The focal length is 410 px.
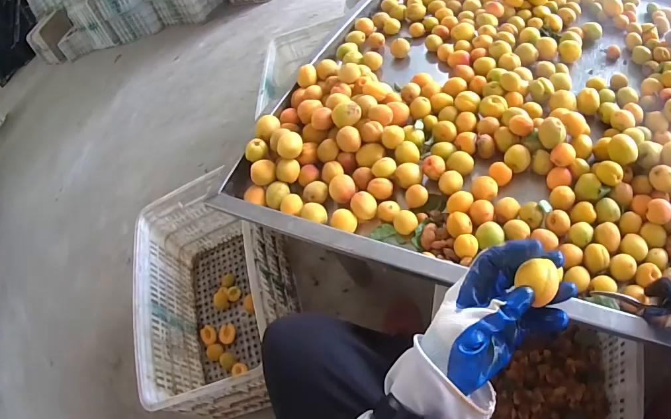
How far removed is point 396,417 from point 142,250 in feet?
2.775

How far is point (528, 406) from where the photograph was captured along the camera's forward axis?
0.604 metres

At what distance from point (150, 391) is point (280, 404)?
1.662ft

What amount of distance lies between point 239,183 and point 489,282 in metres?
0.508

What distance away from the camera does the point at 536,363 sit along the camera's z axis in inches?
26.89

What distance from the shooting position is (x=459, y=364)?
0.315 metres

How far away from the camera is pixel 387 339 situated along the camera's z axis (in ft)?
1.721

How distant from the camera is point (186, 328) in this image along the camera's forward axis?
1.006 meters

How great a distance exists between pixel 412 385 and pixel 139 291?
782 mm

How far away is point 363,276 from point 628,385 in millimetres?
648

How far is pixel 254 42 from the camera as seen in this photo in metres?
1.732

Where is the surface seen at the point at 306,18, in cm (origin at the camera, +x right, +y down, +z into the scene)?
(-18.2, -84.1, 167.6)

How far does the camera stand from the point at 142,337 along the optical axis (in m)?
0.813

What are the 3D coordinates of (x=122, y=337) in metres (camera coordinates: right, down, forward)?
(-0.705, 0.356, 1.113)

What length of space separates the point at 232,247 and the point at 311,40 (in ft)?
2.176

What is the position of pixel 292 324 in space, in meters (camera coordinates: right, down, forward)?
(-0.056, 0.136, 0.479)

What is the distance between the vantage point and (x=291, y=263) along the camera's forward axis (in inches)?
42.38

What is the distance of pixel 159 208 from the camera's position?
102.0 cm
